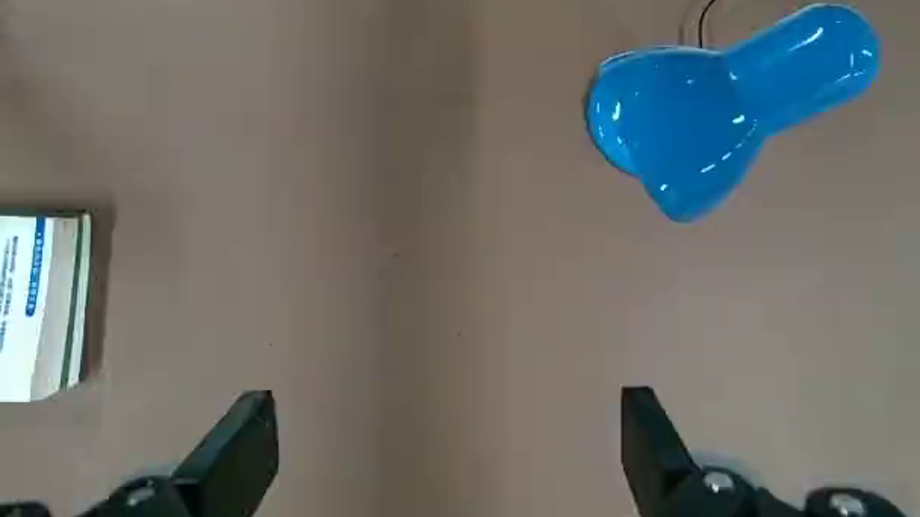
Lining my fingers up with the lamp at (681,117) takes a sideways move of 11 cm right.
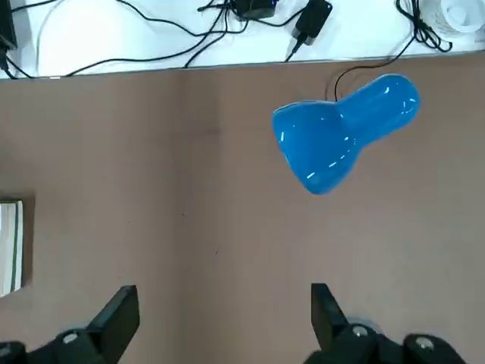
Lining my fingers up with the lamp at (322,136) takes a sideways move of 9 cm right.
